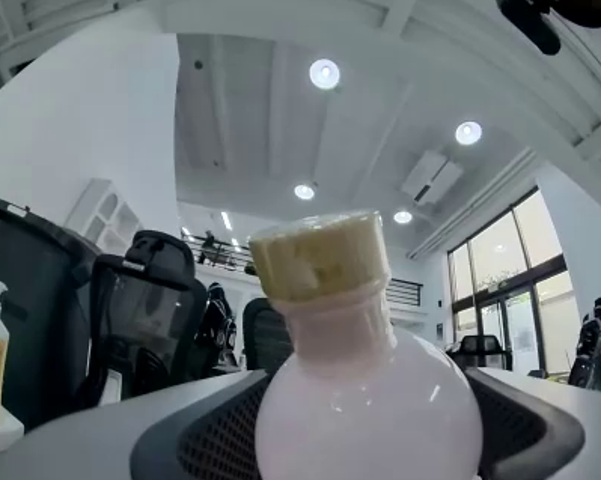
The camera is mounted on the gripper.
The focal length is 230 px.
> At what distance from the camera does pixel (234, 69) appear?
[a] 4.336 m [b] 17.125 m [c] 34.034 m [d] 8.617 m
a
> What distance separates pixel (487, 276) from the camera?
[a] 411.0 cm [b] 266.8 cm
a
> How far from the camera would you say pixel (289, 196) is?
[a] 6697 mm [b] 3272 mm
a
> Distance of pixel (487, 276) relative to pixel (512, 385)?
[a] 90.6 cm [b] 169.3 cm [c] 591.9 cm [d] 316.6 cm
c
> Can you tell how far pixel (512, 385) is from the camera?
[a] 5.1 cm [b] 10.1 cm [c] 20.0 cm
a
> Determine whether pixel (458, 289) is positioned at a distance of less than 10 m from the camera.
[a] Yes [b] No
a
